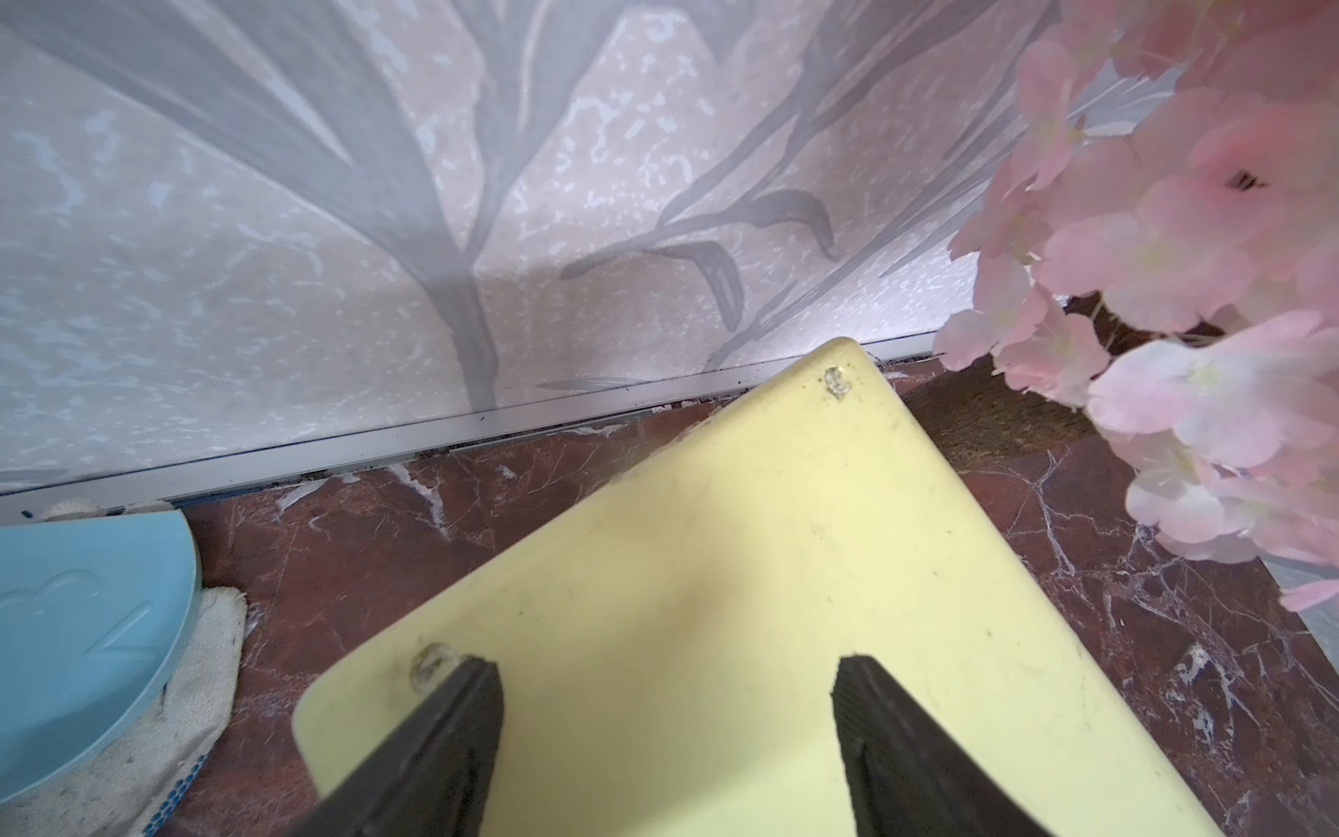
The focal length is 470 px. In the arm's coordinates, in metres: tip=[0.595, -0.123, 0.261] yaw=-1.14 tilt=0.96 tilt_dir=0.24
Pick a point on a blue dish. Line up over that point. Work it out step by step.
Blue dish: pixel (118, 623)
Spot straight below the gripper: (647, 679)
Error right in the image ≈ -0.247 m
Error up in the image ≈ 0.025 m
Image right, in the arm's axes = (cos(yaw), sin(yaw)) = (cos(-1.14), sin(-1.14)) = (0.418, -0.909)
Image up, in the arm's axes = (-sin(yaw), cos(yaw)) = (0.909, 0.418)
Move = error right * image right + error up * image up = -0.247 * (0.418, -0.909) + 0.025 * (0.909, 0.418) = (-0.081, 0.235) m
Target = tip + move = (0.595, -0.123) + (-0.081, 0.235) = (0.514, 0.112) m
Distance to move = sqrt((-0.081)^2 + 0.235^2) = 0.249 m
Already lined up (within 0.02 m)? 0.249 >= 0.02, so no
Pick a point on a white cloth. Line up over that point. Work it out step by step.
White cloth: pixel (118, 794)
Spot straight below the gripper: (647, 679)
Error right in the image ≈ -0.219 m
Error up in the image ≈ -0.049 m
Image right, in the arm's axes = (cos(yaw), sin(yaw)) = (cos(-1.14), sin(-1.14)) = (0.418, -0.909)
Image up, in the arm's axes = (-sin(yaw), cos(yaw)) = (0.909, 0.418)
Move = error right * image right + error up * image up = -0.219 * (0.418, -0.909) + (-0.049) * (0.909, 0.418) = (-0.136, 0.179) m
Target = tip + move = (0.595, -0.123) + (-0.136, 0.179) = (0.459, 0.056) m
Distance to move = sqrt((-0.136)^2 + 0.179^2) = 0.225 m
Already lined up (within 0.02 m)? 0.225 >= 0.02, so no
